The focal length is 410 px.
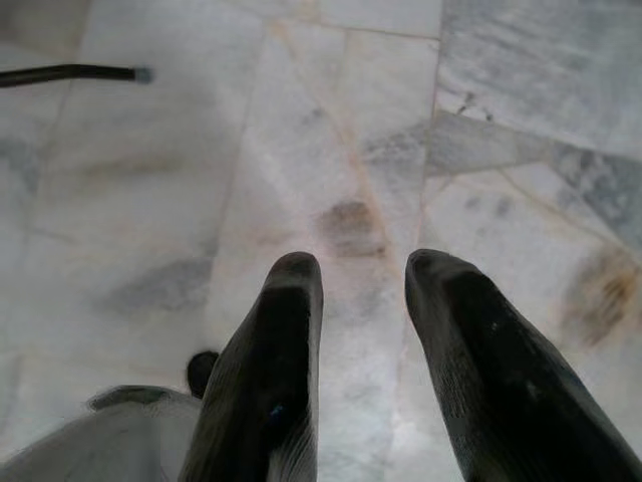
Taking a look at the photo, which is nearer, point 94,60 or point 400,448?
point 400,448

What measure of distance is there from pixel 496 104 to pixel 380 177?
0.250 m

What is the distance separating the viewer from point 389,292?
0.660 meters

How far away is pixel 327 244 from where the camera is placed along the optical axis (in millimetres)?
673

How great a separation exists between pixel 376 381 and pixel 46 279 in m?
0.566

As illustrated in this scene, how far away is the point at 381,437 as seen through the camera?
0.623 m

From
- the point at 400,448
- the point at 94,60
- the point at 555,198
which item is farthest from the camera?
the point at 94,60

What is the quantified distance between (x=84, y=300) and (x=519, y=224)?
735mm

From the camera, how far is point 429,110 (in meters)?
0.712

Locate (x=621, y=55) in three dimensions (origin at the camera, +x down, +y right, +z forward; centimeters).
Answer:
(-34.1, 56.9, 75.8)

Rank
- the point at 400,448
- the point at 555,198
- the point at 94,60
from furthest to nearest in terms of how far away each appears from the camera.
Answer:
the point at 94,60 → the point at 555,198 → the point at 400,448

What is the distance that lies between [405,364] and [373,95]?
46.2cm

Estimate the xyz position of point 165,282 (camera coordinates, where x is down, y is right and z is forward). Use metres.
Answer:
(0.076, -0.255, 0.660)

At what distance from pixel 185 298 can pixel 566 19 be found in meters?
0.869

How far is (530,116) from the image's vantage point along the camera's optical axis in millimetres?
714

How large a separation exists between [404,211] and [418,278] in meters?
0.608

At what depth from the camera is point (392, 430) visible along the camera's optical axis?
0.624 m

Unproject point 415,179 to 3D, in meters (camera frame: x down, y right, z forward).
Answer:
(-0.098, 0.164, 0.691)

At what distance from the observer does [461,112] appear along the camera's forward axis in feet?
2.337

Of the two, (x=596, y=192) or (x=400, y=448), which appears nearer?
(x=400, y=448)

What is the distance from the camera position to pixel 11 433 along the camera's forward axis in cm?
62.4

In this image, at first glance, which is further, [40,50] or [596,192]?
[40,50]

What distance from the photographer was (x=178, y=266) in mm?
664
